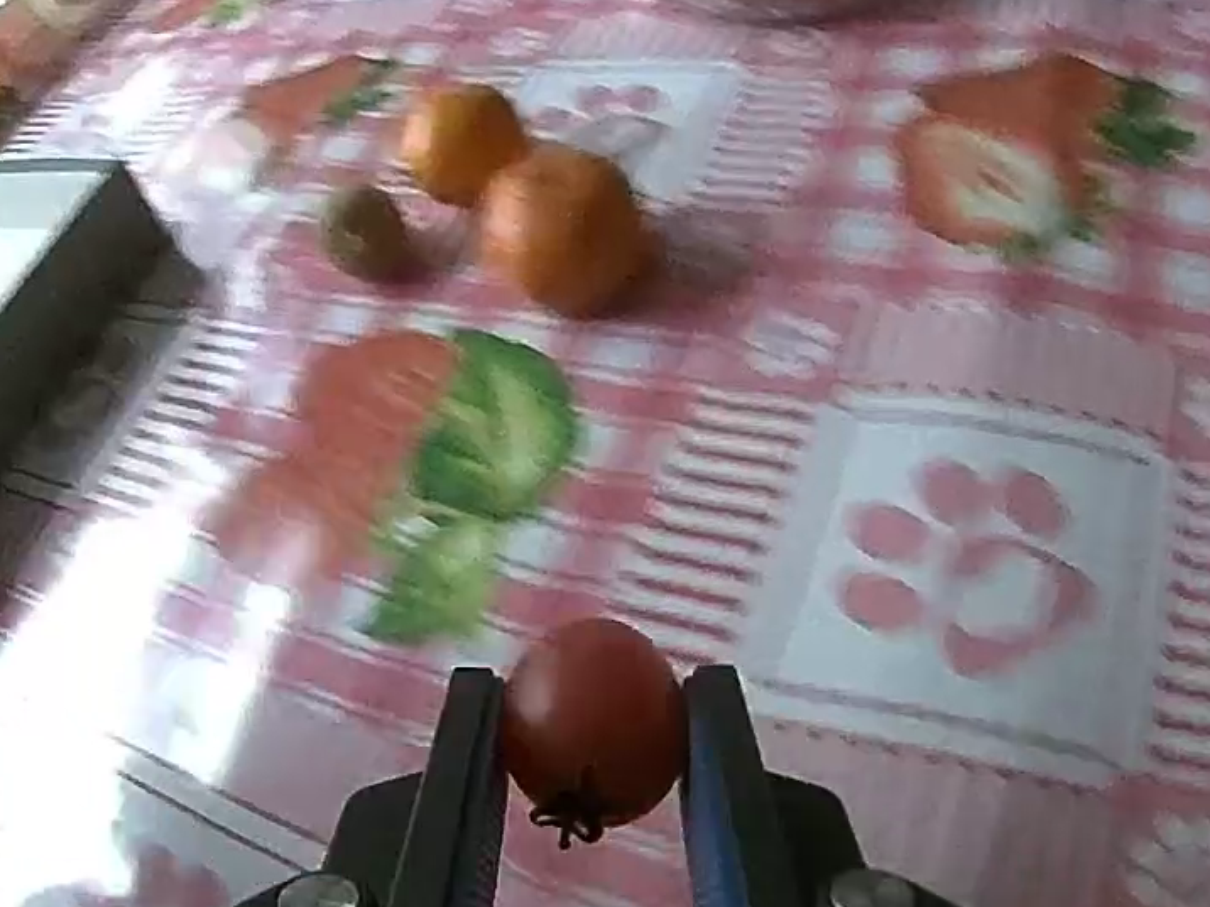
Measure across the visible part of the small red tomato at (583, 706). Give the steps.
Real size ≈ 2.2 cm
Edges: (546, 634), (641, 818)
Apparent size = √((641 − 546)² + (818 − 634)²) = 207 px
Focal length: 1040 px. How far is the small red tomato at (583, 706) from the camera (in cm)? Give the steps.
Depth = focal length × real size ÷ apparent size = 1040 × 2.2 ÷ 207 = 11.1 cm
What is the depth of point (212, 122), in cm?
36.7
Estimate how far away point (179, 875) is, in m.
0.182
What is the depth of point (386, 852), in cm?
8.6
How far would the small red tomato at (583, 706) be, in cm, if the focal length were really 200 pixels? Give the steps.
Depth = focal length × real size ÷ apparent size = 200 × 2.2 ÷ 207 = 2.1 cm
